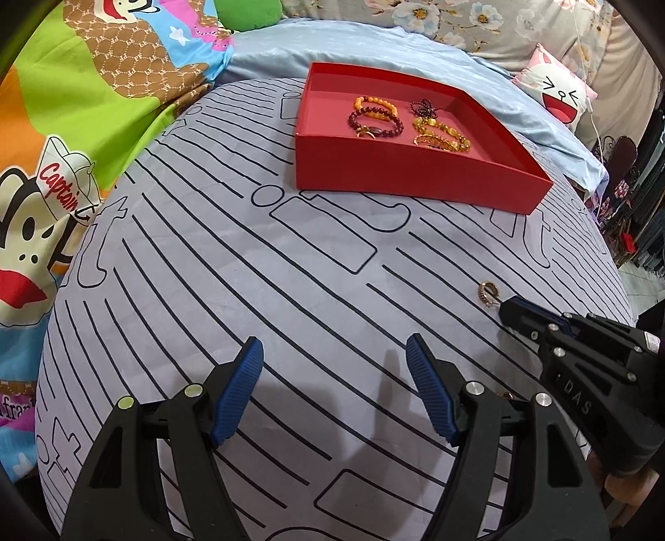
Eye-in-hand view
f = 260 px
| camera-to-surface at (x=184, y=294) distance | 0.14 m |
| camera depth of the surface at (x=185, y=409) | 0.06 m |
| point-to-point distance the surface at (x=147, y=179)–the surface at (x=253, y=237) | 0.15 m |
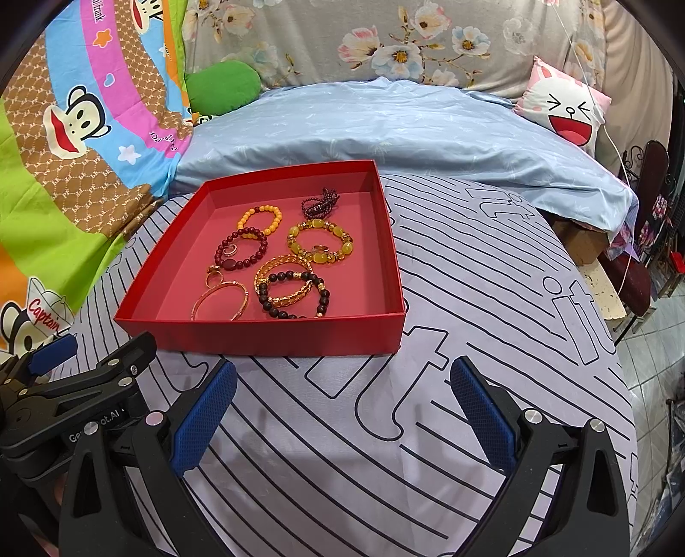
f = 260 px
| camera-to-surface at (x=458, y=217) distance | 0.30 m |
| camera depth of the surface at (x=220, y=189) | 0.33 m |
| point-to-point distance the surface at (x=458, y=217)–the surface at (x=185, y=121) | 0.84 m |
